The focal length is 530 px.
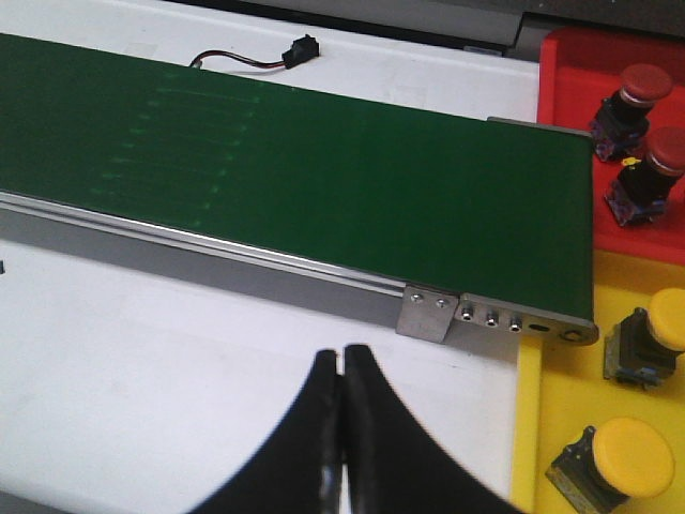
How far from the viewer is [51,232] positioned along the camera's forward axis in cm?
42.4

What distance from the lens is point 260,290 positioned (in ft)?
1.297

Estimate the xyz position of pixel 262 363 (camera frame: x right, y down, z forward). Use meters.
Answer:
(-0.053, 0.082, 0.364)

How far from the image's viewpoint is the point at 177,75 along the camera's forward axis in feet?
1.368

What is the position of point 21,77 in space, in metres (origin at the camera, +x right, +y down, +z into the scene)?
(-0.249, -0.131, 0.418)

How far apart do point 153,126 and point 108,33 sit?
247 millimetres

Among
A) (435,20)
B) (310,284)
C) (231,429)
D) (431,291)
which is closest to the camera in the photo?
(431,291)

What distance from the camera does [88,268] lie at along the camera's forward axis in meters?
0.406

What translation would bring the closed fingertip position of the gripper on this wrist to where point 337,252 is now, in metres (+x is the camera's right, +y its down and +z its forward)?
(-0.004, -0.027, 0.213)

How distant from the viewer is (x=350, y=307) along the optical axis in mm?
388

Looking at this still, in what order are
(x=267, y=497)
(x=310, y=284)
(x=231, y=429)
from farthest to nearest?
(x=310, y=284) → (x=231, y=429) → (x=267, y=497)

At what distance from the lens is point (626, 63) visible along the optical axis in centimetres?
50.8

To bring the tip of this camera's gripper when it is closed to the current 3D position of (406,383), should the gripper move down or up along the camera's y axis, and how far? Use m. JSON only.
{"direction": "down", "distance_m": 0.062}

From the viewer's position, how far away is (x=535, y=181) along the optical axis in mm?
360

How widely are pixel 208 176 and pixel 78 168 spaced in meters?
0.090

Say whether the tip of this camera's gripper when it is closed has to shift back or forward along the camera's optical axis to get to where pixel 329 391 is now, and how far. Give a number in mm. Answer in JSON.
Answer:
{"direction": "back", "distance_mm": 25}

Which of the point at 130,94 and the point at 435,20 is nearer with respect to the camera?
the point at 130,94

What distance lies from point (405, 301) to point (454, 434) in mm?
91

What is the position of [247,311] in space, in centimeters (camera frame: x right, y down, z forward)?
(-6.7, 4.9, 38.6)

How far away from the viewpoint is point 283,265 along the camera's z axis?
0.332m

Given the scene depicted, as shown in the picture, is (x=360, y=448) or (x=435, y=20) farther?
(x=435, y=20)

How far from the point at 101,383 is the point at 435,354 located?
0.745 feet

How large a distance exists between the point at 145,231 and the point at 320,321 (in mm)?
135

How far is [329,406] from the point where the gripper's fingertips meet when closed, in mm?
30

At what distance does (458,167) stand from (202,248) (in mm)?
182

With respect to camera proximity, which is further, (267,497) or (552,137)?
(552,137)

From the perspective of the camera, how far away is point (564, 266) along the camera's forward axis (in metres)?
0.324
